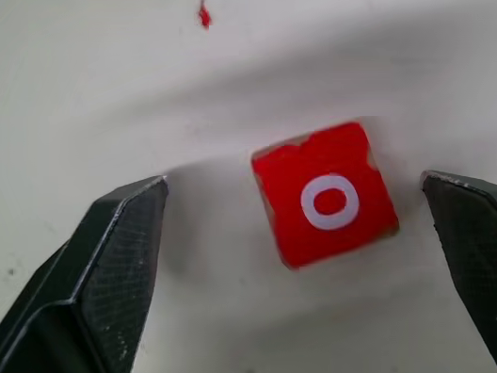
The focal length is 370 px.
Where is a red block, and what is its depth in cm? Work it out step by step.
Position in the image: (328, 205)
Edge pixels: (305, 135), (343, 252)
Size in pixels = sqrt((343 - 305)**2 + (252 - 135)**2) = 123 px
Physical size ~ 3.3 cm
Distance = focal length * physical size / size in pixels = 370 * 3.3 / 123 = 9.9 cm
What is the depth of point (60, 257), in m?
0.062
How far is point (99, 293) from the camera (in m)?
0.062
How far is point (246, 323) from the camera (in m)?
0.097
